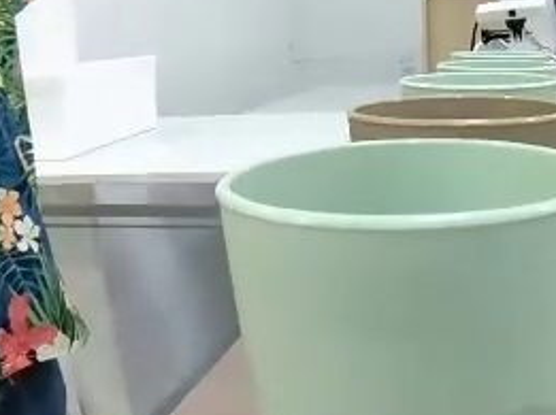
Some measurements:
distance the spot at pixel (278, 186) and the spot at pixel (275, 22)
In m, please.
About 3.187m apart.
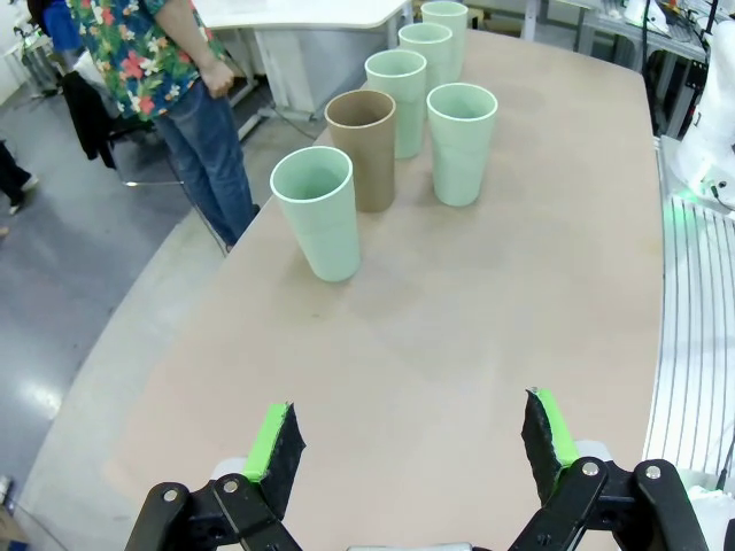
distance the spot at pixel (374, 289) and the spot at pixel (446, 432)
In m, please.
About 0.199m apart.
